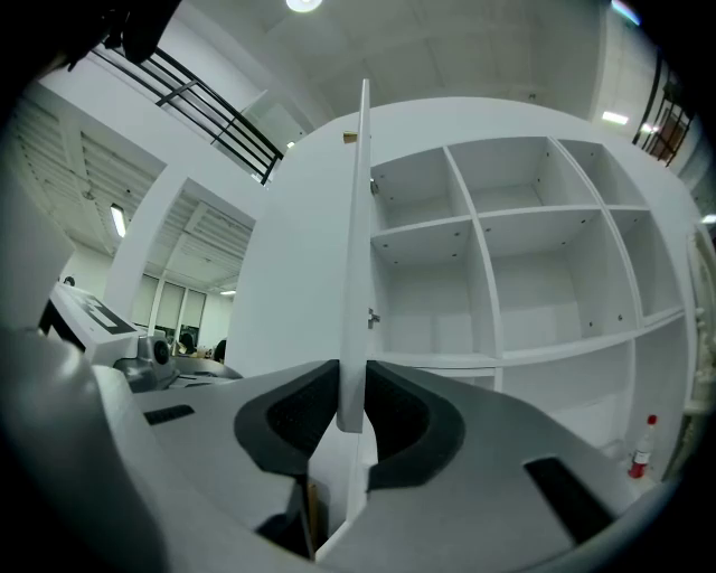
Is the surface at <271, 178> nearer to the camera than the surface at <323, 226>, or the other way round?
the surface at <323, 226>
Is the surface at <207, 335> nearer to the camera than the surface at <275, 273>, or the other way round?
the surface at <275, 273>
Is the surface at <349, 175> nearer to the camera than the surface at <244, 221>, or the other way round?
the surface at <349, 175>
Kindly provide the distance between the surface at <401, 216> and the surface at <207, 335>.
around 281.9 inches
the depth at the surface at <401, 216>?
around 28.0 inches
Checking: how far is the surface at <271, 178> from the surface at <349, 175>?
around 63.0 inches
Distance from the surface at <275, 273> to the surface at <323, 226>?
around 17.5 inches
